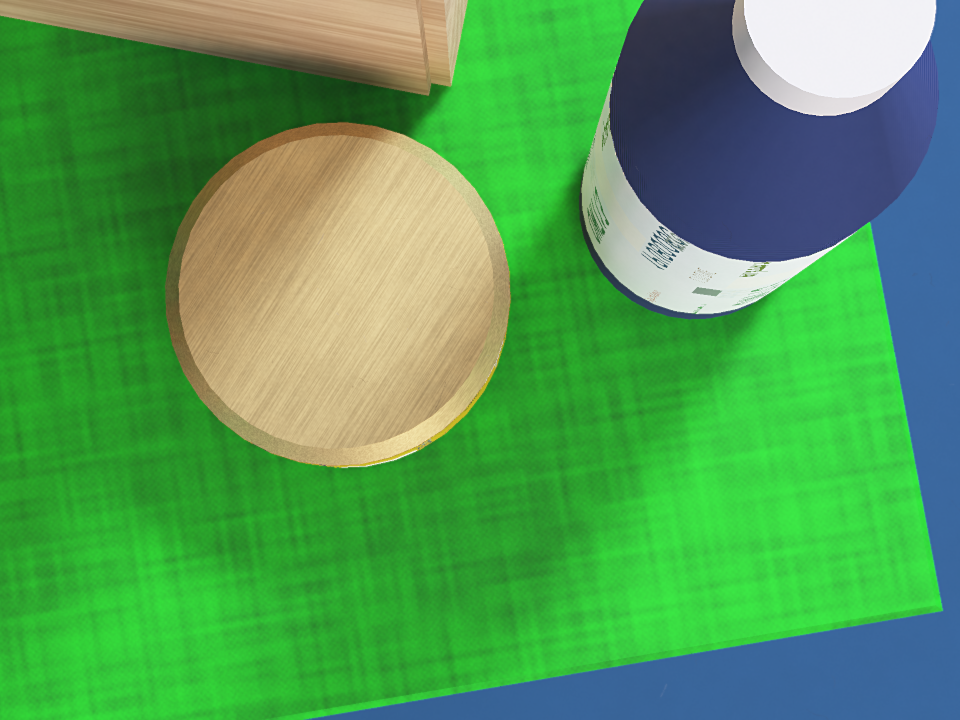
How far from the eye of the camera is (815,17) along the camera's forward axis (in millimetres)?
274

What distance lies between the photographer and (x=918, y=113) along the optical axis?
31.8 centimetres

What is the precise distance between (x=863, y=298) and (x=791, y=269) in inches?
3.88

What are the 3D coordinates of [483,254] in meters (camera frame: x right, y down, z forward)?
(0.001, -0.026, 0.428)

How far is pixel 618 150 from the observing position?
0.345m

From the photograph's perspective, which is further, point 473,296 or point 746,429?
point 746,429

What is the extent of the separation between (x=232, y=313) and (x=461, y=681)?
11.3 centimetres

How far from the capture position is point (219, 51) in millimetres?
462

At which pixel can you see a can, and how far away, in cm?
(338,295), 42.8 cm

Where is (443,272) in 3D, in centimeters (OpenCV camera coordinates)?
(-0.9, -2.1, 42.8)

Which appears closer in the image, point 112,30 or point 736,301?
point 736,301

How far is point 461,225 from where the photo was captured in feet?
1.407

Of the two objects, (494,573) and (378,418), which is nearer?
(378,418)

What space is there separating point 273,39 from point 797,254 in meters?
0.160

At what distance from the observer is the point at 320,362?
0.427 metres

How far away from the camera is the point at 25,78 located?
46.8 centimetres

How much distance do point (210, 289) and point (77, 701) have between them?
0.380 ft

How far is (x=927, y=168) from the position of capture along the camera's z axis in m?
1.202
